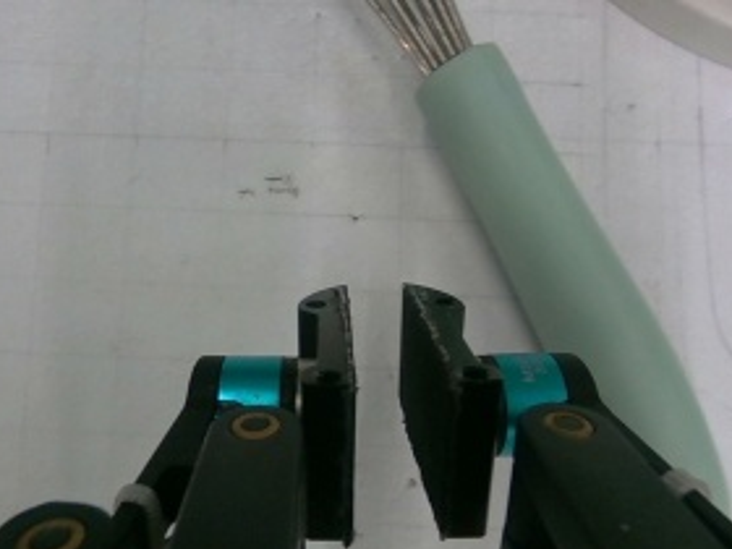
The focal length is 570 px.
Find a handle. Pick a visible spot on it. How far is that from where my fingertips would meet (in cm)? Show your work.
Where the fingertips would meet: at (360, 346), depth: about 11.2 cm
Handle: at (547, 223), depth: about 13.7 cm
Ahead = object depth - fingertip depth = 13.7 - 11.2 = 2.5 cm
Right of the fingertips: about 4.7 cm
Down from the fingertips: about -2.8 cm
Total distance = sqrt(ahead^2 + right^2 + down^2) = sqrt(2.5^2 + 4.7^2 + (-2.8)^2) = 6.0 cm
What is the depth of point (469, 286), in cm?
14.7
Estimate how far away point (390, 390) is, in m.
0.146
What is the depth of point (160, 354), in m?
0.147
